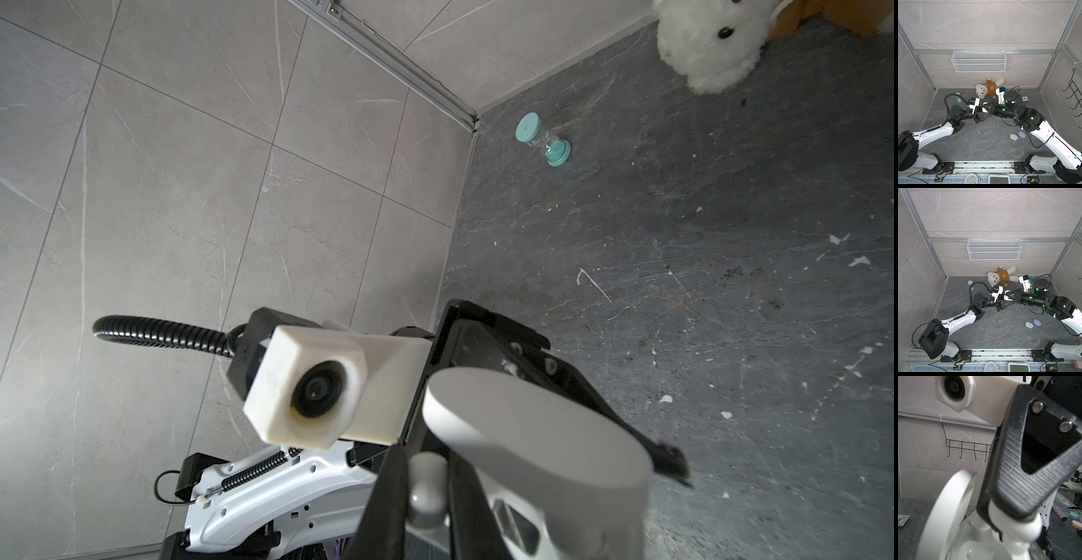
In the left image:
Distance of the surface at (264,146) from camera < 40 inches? Yes.
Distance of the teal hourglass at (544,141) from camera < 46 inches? Yes.
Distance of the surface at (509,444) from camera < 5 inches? Yes.
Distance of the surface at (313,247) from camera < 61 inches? Yes.
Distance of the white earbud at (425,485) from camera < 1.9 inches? No.
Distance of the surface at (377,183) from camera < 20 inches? No.
